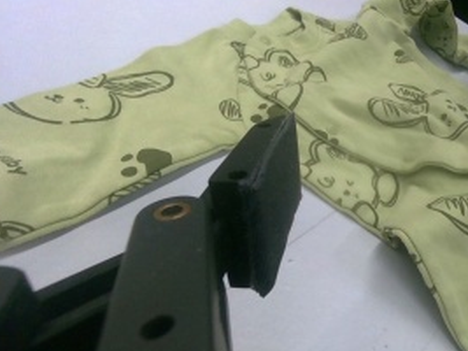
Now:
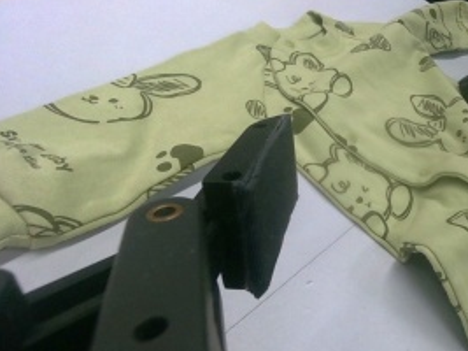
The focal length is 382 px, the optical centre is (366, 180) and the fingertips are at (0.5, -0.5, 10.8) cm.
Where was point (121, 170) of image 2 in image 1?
[82, 174]
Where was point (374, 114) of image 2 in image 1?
[352, 105]
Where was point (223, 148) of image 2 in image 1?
[194, 153]
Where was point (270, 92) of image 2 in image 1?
[244, 89]
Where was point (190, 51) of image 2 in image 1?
[162, 48]
